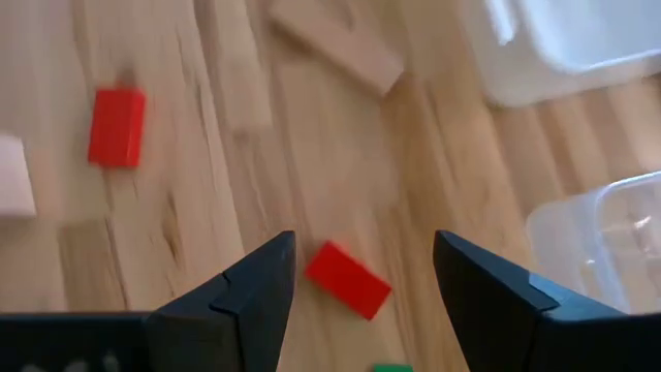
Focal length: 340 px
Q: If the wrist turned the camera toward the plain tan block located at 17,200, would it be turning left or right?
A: Left
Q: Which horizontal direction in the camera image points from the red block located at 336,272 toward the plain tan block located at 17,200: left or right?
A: Left
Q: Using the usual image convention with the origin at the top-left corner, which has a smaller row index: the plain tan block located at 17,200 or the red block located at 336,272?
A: The plain tan block
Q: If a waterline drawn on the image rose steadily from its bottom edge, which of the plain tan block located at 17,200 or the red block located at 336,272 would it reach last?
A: The plain tan block
